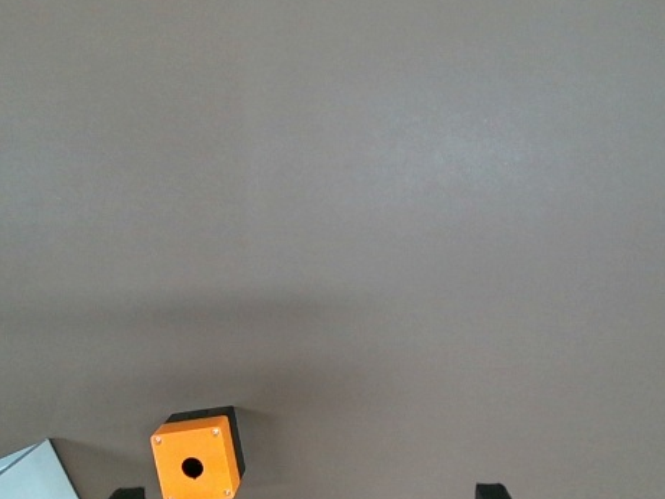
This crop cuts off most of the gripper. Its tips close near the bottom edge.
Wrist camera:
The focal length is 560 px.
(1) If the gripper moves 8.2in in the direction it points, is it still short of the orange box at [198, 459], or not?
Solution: Yes
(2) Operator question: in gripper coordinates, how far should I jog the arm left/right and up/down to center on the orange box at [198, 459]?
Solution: Left by 13.6cm, then down by 15.4cm
